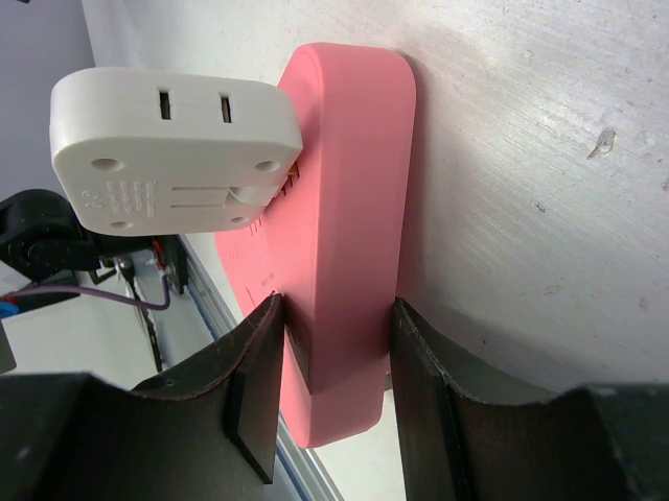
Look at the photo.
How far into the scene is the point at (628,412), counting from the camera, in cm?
3.2 cm.
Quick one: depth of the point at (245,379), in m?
0.079 m.
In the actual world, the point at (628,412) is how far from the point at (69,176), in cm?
10.6 cm.
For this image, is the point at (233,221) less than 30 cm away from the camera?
Yes.
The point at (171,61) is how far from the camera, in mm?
295 mm.
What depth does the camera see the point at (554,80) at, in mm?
89 mm.
